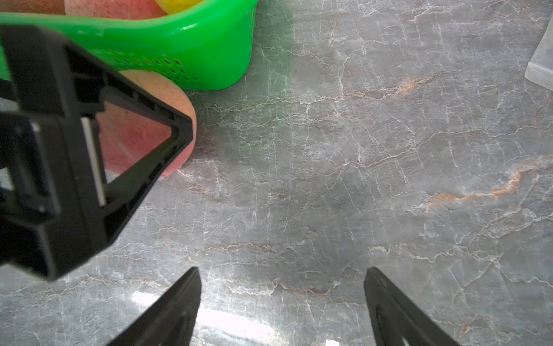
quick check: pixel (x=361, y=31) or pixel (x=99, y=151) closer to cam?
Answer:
pixel (x=99, y=151)
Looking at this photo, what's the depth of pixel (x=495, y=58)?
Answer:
7.3 inches
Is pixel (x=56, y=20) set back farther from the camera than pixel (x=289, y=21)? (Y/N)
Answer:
N
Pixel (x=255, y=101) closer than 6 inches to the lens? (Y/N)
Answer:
N
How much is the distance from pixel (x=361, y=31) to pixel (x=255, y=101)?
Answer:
5.1 inches
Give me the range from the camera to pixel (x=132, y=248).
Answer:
6.5 inches
